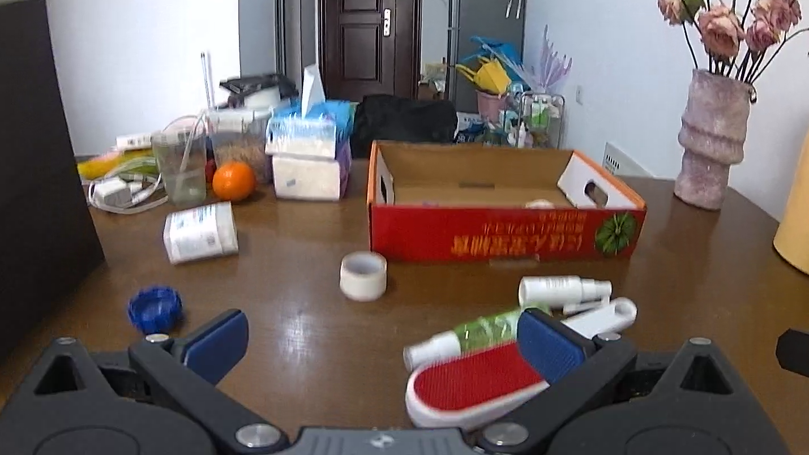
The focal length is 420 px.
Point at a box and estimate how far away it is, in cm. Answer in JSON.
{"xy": [412, 217], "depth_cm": 43.1}
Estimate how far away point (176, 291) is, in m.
0.398
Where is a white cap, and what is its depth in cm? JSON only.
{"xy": [441, 348], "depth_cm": 30.6}
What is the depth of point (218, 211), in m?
0.463
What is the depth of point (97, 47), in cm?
259.3
